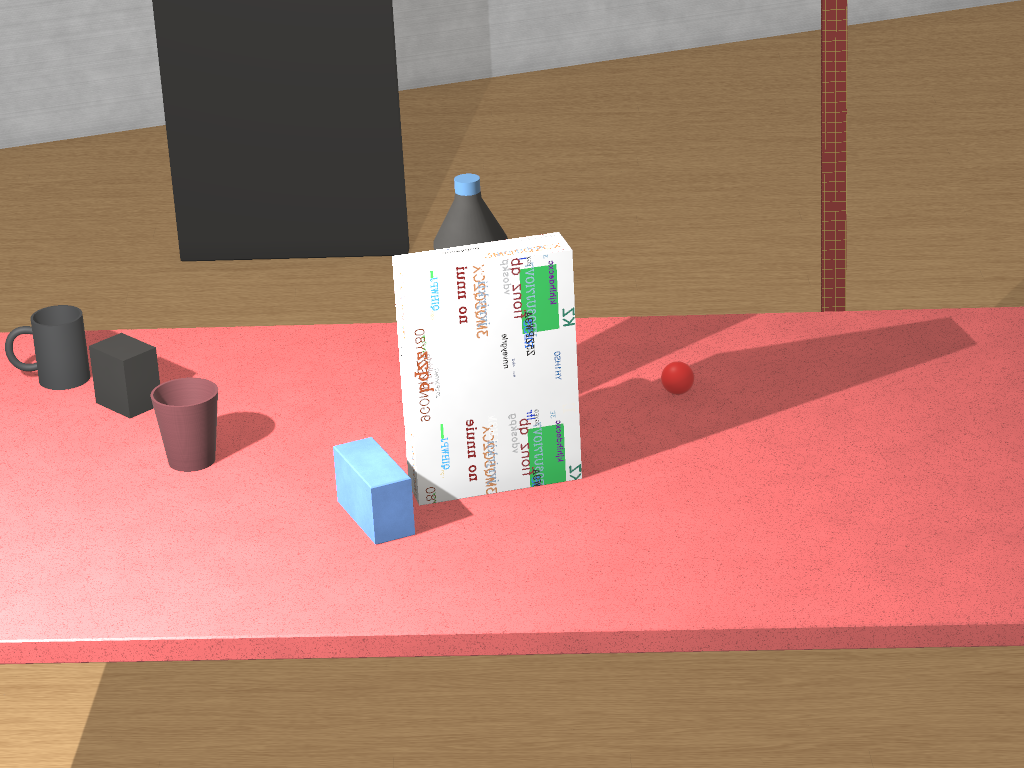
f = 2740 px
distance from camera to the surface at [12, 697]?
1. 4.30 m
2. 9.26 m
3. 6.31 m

1

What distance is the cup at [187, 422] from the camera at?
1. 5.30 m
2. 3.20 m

2

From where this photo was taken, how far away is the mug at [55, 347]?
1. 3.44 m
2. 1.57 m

1

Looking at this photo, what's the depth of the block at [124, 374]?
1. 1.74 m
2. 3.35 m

2

